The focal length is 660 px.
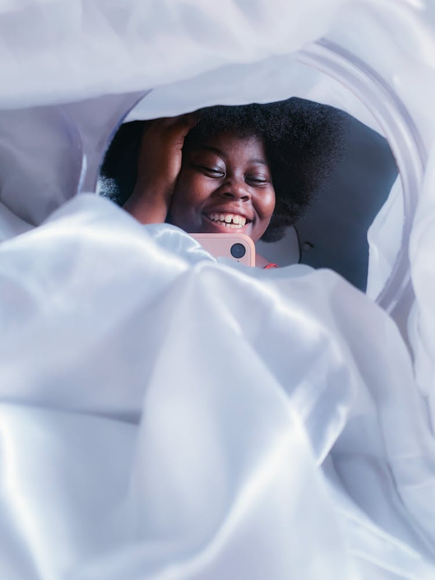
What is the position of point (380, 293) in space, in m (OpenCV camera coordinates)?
(0.16, 0.00, 0.66)

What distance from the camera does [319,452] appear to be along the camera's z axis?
1.24ft

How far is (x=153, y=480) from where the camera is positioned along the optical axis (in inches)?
12.2

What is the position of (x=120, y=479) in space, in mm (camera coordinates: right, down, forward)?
(-50, 97, 338)

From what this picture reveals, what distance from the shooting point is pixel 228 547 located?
28cm

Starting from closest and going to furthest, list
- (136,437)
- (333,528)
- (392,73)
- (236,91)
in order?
(333,528)
(136,437)
(392,73)
(236,91)

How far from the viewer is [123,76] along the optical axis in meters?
0.50

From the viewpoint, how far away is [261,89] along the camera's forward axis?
2.49ft

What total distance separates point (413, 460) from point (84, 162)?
498mm

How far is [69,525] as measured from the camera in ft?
0.99

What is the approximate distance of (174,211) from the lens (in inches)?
33.4

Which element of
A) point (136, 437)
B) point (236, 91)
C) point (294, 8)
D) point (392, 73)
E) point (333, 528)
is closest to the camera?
point (333, 528)

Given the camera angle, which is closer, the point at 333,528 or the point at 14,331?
the point at 333,528

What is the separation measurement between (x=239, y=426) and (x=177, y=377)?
0.14 feet

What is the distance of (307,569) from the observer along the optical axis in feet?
0.90

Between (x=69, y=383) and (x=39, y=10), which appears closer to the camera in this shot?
(x=69, y=383)

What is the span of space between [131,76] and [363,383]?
0.94ft

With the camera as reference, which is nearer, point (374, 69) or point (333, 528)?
point (333, 528)

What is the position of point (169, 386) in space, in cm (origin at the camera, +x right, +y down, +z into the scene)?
(-2, 5, 33)

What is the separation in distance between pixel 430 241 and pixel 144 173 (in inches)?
19.6

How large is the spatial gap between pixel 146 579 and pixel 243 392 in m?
0.10

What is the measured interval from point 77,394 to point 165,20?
0.89ft

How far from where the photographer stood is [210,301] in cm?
36
